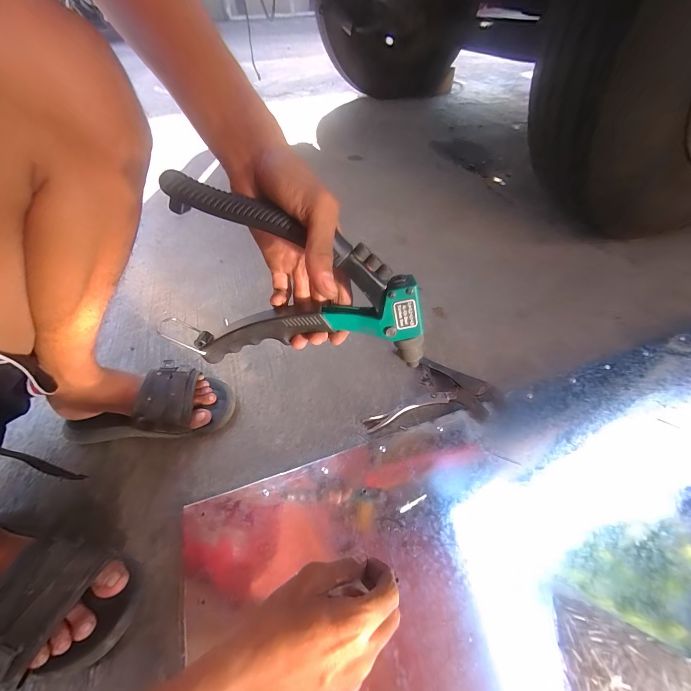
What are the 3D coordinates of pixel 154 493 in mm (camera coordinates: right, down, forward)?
(-272, 210, 439)

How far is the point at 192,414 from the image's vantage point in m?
0.474

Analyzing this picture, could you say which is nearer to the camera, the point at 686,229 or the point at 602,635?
the point at 602,635

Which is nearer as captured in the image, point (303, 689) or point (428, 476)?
point (303, 689)

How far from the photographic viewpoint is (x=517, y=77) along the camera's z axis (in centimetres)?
180.4

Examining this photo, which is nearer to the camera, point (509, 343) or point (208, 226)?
point (509, 343)

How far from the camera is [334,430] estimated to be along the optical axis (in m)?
0.492

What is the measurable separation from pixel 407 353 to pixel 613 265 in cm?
75.3

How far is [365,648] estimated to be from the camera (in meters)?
0.221

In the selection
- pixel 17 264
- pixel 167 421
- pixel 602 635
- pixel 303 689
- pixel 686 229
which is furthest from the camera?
pixel 686 229

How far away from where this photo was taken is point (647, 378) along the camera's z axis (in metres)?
0.502

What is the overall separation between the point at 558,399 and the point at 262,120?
53.4cm

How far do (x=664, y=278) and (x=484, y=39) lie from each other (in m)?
1.336

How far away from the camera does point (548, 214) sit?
0.851m

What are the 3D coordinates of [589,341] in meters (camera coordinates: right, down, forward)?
(0.463, -0.007, 0.586)

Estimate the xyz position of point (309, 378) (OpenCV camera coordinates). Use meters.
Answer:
(-0.066, 0.060, 0.561)

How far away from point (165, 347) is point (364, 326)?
51.7 centimetres

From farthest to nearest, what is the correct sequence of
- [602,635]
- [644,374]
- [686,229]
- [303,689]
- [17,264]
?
[686,229] → [644,374] → [602,635] → [17,264] → [303,689]

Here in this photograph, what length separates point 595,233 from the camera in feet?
2.600

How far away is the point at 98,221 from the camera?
0.856ft

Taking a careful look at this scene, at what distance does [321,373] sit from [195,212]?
0.707 m

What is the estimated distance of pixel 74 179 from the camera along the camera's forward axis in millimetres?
226

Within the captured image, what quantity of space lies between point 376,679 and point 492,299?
2.055 ft
